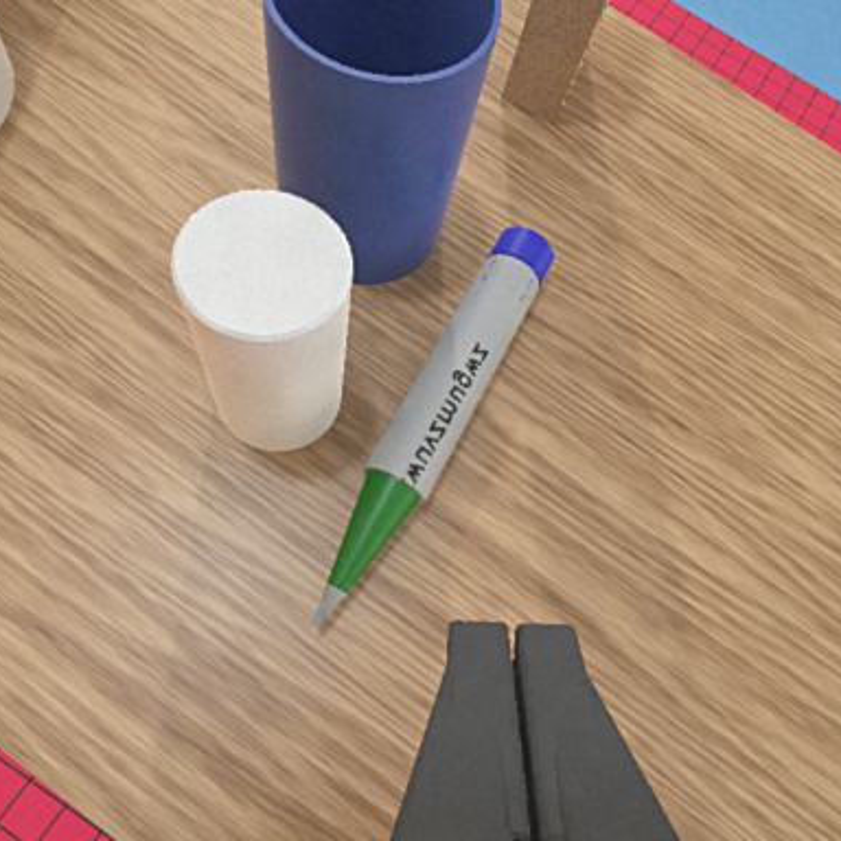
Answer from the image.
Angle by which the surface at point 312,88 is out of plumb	0 degrees
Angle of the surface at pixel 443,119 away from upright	1 degree
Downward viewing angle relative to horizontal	68 degrees
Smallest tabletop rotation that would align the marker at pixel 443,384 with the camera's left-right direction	63 degrees
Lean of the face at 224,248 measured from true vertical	90 degrees
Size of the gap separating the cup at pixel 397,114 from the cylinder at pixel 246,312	2 cm
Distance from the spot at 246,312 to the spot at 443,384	6 cm
